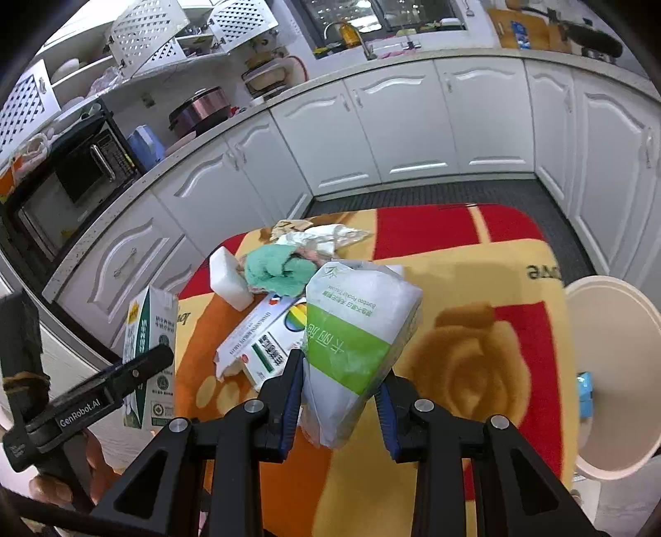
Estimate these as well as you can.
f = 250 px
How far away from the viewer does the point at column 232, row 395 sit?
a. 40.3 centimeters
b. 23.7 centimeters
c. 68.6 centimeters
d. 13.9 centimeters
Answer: b
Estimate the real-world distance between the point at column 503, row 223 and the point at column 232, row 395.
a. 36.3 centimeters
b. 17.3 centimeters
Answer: a
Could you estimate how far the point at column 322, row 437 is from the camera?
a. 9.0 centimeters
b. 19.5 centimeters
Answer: a
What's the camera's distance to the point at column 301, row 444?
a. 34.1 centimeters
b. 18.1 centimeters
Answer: b
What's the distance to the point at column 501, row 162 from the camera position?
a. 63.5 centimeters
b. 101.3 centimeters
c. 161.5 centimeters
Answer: b
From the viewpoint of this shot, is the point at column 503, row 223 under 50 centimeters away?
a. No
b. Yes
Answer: b
